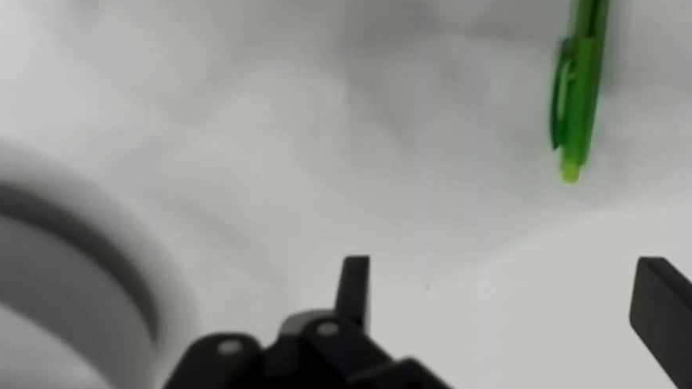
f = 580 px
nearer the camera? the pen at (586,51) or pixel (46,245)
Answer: the pen at (586,51)
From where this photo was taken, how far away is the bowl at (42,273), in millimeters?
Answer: 228 mm
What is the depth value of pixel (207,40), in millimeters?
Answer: 224 mm
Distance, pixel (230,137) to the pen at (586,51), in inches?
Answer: 5.6 in
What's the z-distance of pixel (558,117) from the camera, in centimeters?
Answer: 20.7 cm
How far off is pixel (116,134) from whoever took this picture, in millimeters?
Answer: 257 mm
